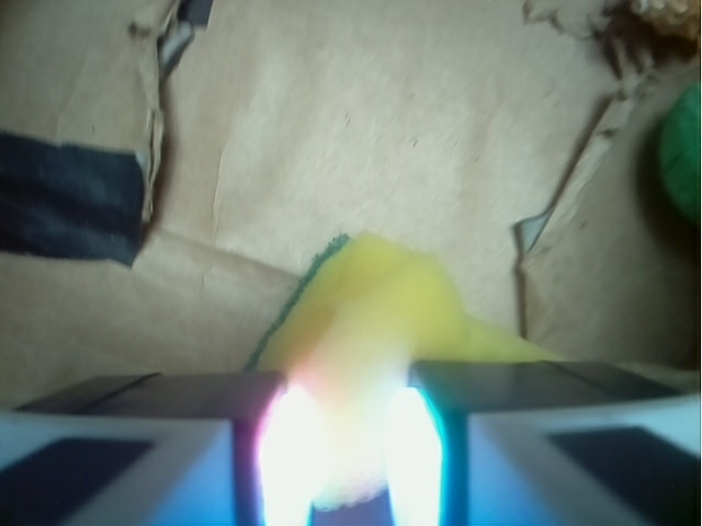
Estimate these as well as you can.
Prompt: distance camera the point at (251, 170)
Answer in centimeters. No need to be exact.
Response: 9 cm

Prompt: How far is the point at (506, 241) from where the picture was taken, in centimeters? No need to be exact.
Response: 9 cm

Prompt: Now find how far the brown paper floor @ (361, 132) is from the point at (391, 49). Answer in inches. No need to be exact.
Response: 1 in

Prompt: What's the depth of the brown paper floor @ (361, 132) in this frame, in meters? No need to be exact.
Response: 0.09 m

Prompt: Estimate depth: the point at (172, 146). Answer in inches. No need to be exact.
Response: 3 in

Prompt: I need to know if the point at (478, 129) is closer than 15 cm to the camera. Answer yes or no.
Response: yes

